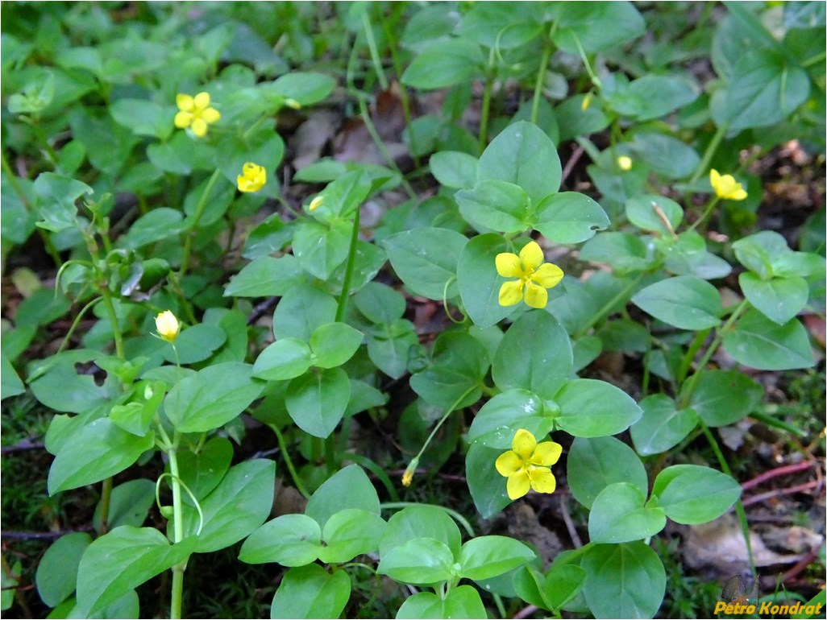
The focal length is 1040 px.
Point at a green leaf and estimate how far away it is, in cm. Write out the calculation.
Position in the image: (96, 455)
Edge pixels: (49, 477), (153, 432)
Apparent span = √((153 − 49)² + (477 − 432)²) = 113 px
True span ≈ 2.6 cm
Depth = focal length × true span / apparent span = 1040 × 2.6 / 113 = 23.9 cm
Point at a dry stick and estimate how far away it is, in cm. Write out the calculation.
Position in the image: (776, 473)
Edge pixels: (741, 485), (816, 463)
Apparent span = √((816 − 741)² + (485 − 463)²) = 78 px
True span ≈ 2.2 cm
Depth = focal length × true span / apparent span = 1040 × 2.2 / 78 = 29.3 cm
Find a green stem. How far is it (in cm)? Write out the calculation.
Position in the image: (348, 269)
Edge pixels: (339, 321), (358, 207)
Apparent span = √((358 − 339)² + (321 − 207)²) = 116 px
True span ≈ 3.0 cm
Depth = focal length × true span / apparent span = 1040 × 3.0 / 116 = 26.9 cm
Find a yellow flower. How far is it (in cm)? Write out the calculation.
Position in the image: (529, 465)
Edge pixels: (512, 498), (543, 441)
Apparent span = √((543 − 512)² + (498 − 441)²) = 65 px
True span ≈ 1.5 cm
Depth = focal length × true span / apparent span = 1040 × 1.5 / 65 = 24.0 cm
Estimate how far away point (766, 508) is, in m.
0.295
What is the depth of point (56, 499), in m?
0.285
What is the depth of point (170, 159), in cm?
32.2
